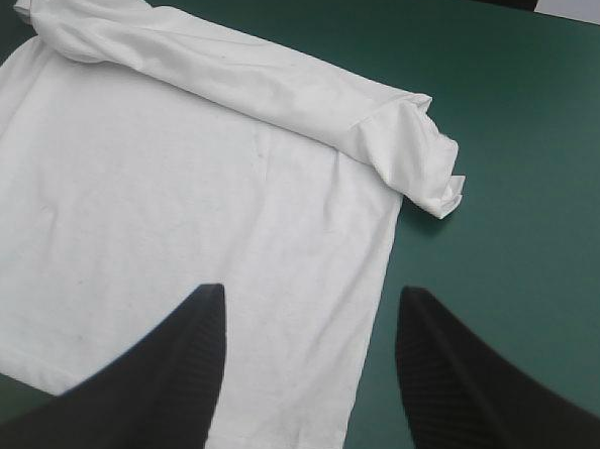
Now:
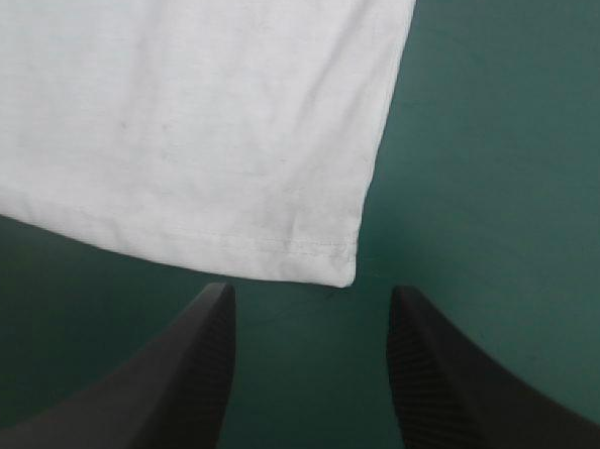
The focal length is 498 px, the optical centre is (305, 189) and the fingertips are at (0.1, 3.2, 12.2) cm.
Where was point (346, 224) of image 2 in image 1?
[335, 436]
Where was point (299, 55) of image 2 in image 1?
[309, 314]
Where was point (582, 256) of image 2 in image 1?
out of view
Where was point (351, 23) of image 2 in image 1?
[343, 298]
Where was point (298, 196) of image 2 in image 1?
[303, 412]
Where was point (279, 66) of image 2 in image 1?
[296, 320]
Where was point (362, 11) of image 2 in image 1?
[350, 291]
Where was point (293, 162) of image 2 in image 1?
[301, 387]
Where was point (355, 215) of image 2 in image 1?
[342, 429]
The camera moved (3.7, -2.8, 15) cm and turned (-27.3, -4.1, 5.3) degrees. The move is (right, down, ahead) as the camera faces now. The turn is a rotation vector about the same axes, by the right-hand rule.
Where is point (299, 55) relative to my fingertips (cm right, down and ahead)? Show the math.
Same point in image 1: (309, 314)
Lens distortion: small
Corrected for the turn = (309, 314) rotated by (27.3, 4.1, -5.3) degrees = (346, 70)
Parallax in x = 346 - 299 = 47 px
Pixels from centre = 346 - 305 = 41 px
Depth = (focal length * move right - pixels from centre * move ahead) / parallax = (498 * 3.7 - 41 * 15) / 47 = (1842.6 - 615) / 47 = 1227.6 / 47 = 26.1 cm
Right of the camera = (x - centre x) * depth / focal length = (299 - 305) * 26.1 / 498 = -0.3 cm
Down from the camera = (y - centre y) * depth / focal length = (55 - 189) * 26.1 / 498 = -7.0 cm
Offset = (right, down, depth) - fingertips = (-0.3, -7.0, 26.1) - (0.1, 3.2, 12.2) = (-0.4, -10.2, 13.9) cm
If I closed now, would that point be between the fingertips? no
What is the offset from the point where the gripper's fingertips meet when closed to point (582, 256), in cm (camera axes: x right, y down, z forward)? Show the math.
Same point in image 1: out of view, so can't triangulate
Estimated depth ~ 24.0 cm
Right of the camera ~ 13.2 cm
Down from the camera ~ 3.2 cm
Offset = (right, down, depth) - fingertips = (13.2, 3.2, 24.0) - (0.1, 3.2, 12.2) = (13.1, 0.0, 11.8) cm
If I closed now, would that point be between the fingertips? no
